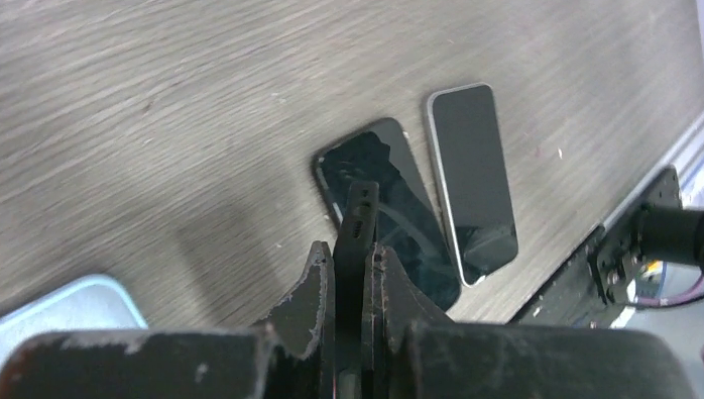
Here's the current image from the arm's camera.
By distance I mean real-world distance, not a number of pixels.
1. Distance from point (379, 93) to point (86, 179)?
0.174 m
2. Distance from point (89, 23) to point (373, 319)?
0.196 m
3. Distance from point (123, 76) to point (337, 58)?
0.119 m
